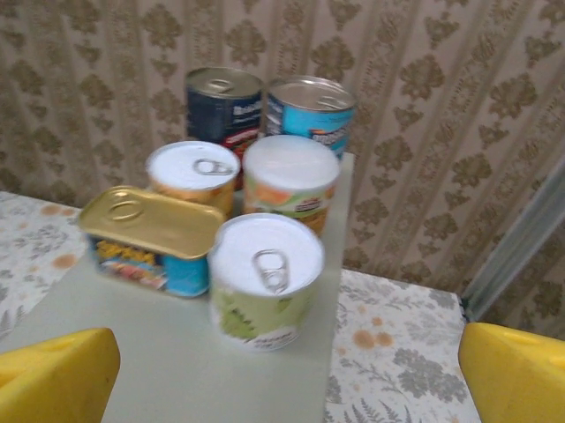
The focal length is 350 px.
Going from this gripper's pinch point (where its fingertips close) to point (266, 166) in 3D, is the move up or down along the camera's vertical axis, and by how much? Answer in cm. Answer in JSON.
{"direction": "up", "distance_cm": 6.9}

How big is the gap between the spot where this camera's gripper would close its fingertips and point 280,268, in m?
0.123

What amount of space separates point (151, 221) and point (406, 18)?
1.514 feet

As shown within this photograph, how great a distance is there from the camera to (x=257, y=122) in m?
0.342

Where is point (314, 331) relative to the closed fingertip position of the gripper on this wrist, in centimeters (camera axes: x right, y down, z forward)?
(2.1, 5.3, 16.0)

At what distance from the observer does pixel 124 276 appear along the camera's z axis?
0.847 ft

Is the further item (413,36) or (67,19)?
(67,19)

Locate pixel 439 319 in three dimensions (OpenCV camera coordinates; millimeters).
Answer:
(319, 225, 710)

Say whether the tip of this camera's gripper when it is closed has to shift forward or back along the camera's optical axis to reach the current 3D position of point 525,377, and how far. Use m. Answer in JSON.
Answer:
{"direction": "back", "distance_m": 0.024}

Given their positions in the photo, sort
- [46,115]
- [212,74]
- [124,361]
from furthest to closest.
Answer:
[46,115] > [212,74] > [124,361]

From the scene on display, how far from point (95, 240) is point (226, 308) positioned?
10.7cm

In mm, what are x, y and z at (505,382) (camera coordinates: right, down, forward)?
(49, 38, 76)

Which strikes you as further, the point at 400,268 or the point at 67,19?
the point at 400,268

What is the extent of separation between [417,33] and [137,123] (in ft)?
1.712

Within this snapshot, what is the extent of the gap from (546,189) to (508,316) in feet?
0.851

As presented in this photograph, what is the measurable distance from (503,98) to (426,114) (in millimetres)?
112

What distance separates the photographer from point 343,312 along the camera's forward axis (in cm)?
69.3

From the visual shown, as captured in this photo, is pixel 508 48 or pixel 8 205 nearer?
pixel 508 48

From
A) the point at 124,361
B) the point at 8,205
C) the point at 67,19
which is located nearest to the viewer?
the point at 124,361

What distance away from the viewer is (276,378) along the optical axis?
222 mm

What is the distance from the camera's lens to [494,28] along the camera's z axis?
18.83 inches

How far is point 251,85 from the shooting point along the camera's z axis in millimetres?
329

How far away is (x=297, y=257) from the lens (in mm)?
225

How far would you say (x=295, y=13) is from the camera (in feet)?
1.678

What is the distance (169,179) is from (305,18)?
1.236 ft

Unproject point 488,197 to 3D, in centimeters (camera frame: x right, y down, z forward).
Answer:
(37.8, -2.5, 63.4)

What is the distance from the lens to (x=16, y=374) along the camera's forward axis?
69 millimetres
